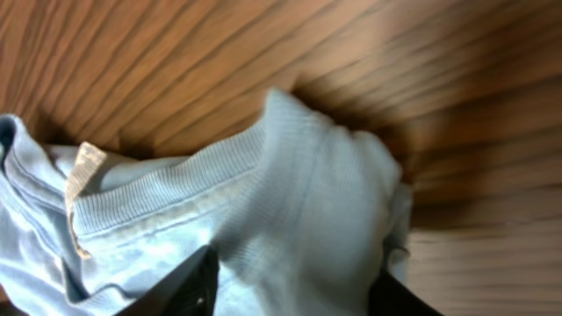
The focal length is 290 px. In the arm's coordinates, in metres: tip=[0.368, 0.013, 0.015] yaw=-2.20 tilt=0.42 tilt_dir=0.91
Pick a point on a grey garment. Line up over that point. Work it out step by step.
Grey garment: at (287, 194)
Spot straight below the gripper: (277, 261)
Error right in the picture ≈ -0.001 m
Error up in the picture ≈ 0.022 m
Picture right, in the arm's axes = (cos(yaw), sin(yaw)) = (cos(-2.20), sin(-2.20)) = (-0.589, -0.808)
Picture up, in the arm's axes = (-sin(yaw), cos(yaw)) = (0.808, -0.589)
Move = error right × picture right + error up × picture up = -0.001 × (-0.589, -0.808) + 0.022 × (0.808, -0.589) = (0.018, -0.012) m
Goal = tip + move = (0.368, 0.013) + (0.018, -0.012) = (0.386, 0.001) m
Distance to move = √(0.018² + (-0.012)²) = 0.022 m
Lined up to begin with (within 0.02 m)? 0.022 ≥ 0.02, so no
